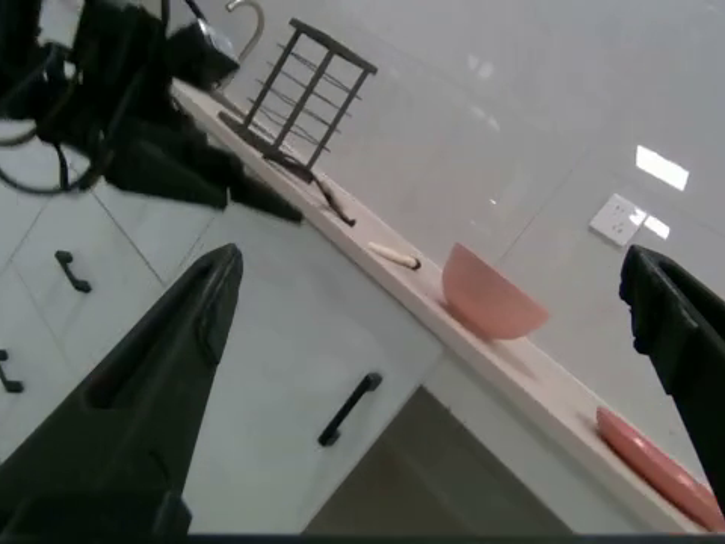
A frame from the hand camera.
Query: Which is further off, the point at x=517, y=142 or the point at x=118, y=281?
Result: point at x=517, y=142
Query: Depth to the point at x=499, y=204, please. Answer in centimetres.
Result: 111.0
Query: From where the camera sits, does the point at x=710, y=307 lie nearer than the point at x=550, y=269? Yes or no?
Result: Yes.
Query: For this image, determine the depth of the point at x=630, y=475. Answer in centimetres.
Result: 40.4
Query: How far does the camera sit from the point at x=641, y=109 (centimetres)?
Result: 98.3
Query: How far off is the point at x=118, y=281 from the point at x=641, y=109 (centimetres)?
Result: 104.2
